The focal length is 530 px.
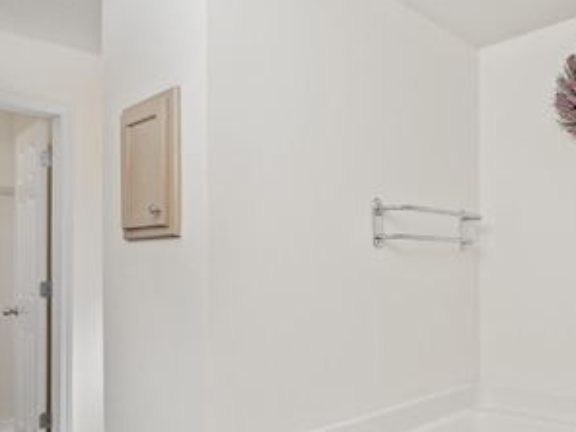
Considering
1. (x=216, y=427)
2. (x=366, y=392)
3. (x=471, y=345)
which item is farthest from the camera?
(x=471, y=345)

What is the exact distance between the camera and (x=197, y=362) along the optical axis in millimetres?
1710

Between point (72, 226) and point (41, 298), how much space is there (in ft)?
1.45

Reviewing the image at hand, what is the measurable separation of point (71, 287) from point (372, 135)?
1.81 metres

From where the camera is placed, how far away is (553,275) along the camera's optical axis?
2.23 meters

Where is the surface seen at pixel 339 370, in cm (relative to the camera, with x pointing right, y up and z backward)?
(20, -58, -198)

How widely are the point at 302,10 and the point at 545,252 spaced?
1.45m

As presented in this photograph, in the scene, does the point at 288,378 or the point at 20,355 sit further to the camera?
the point at 20,355

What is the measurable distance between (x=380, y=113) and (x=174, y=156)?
850 mm

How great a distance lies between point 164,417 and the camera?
6.12ft

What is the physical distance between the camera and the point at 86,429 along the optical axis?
3056 mm

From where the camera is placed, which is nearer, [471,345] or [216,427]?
[216,427]

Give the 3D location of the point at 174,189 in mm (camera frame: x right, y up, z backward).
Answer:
(-330, 75, -1823)

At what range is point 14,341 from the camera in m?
3.78

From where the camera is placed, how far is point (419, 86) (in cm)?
237

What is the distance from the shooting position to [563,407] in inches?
82.9

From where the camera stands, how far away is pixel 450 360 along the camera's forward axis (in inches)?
93.1

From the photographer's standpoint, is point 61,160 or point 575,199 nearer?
point 575,199

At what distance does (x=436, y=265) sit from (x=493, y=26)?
1.15 m

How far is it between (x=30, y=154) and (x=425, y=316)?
2.40 m

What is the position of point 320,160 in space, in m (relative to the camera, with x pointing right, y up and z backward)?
(0.13, 0.20, -1.99)

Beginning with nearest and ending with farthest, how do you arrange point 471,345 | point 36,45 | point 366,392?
point 366,392
point 471,345
point 36,45

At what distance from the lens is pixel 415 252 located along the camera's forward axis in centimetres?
228
